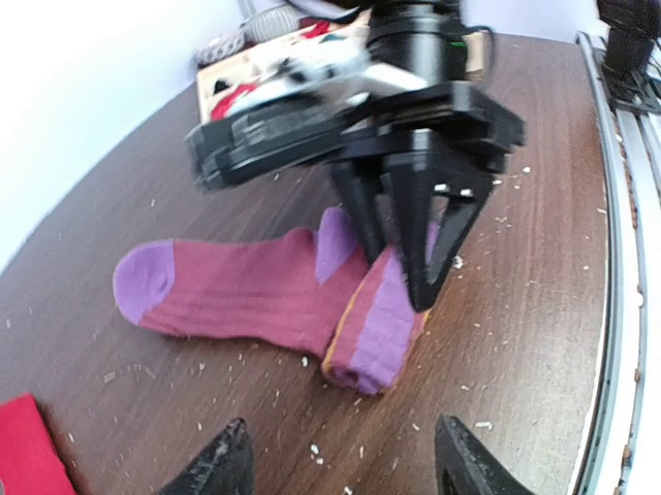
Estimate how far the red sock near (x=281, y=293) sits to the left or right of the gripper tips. Left 3.9 centimeters
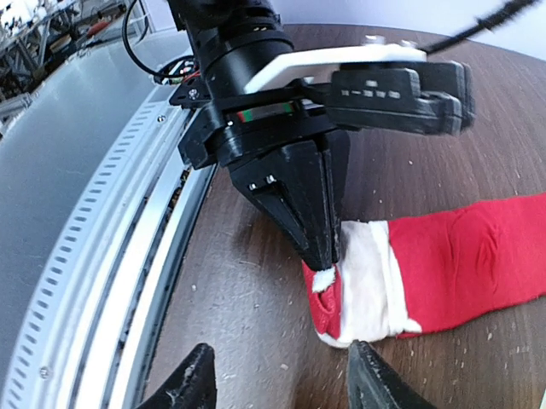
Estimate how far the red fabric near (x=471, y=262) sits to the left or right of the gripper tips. Right 13.1 centimeters
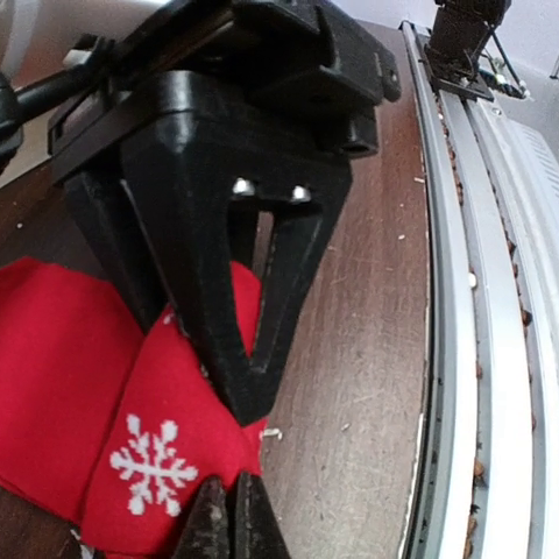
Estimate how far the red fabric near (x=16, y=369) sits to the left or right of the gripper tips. Left 7.7 centimeters
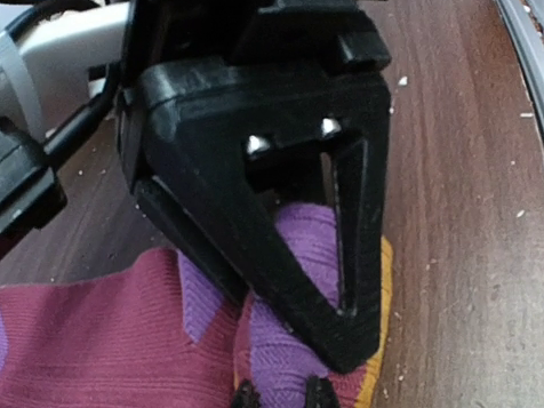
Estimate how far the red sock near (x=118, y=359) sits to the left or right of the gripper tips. Left 6.6 centimeters
